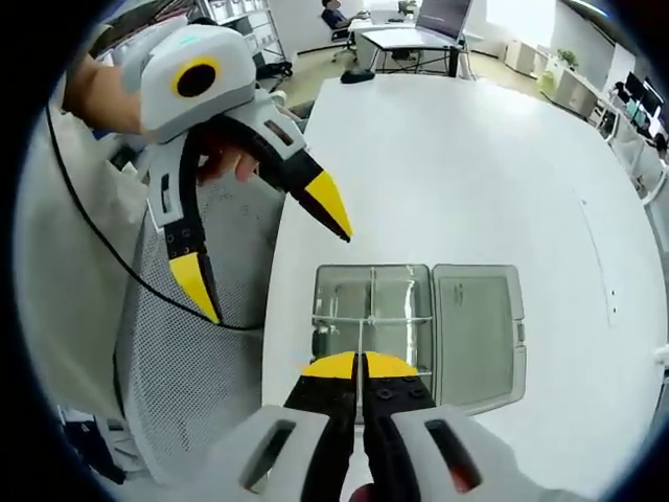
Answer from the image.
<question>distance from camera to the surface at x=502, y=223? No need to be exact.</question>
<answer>268mm</answer>
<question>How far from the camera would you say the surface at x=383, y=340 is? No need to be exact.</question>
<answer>233mm</answer>
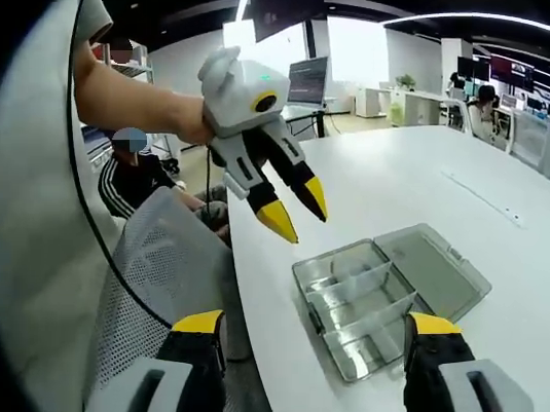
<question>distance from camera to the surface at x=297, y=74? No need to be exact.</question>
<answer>938mm</answer>
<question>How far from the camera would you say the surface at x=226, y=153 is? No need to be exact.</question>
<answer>207mm</answer>
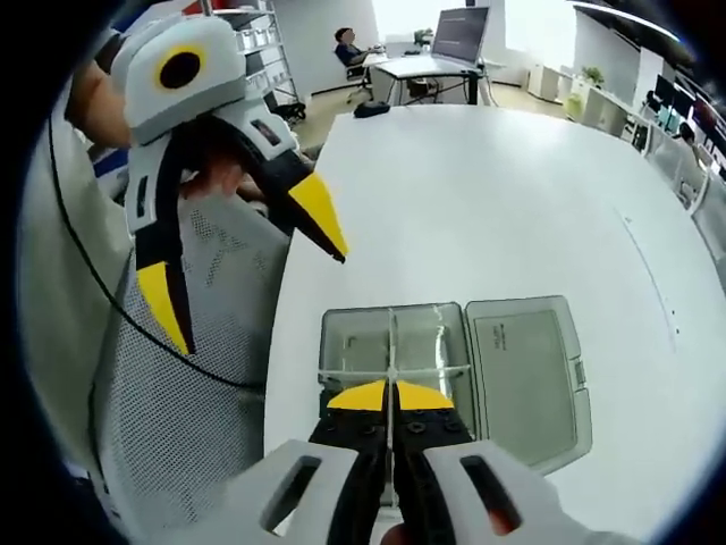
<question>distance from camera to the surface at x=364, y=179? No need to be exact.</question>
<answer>370mm</answer>
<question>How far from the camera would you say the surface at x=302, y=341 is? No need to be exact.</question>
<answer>237mm</answer>
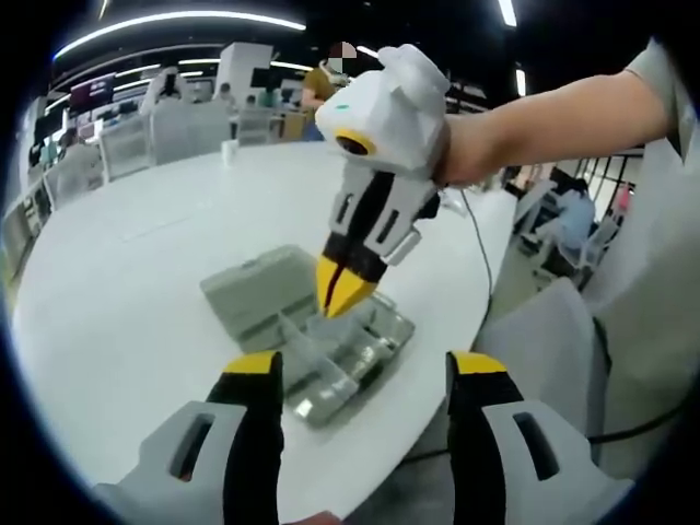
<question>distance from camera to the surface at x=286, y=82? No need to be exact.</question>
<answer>3333mm</answer>
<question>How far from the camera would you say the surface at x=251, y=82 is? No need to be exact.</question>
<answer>2675mm</answer>
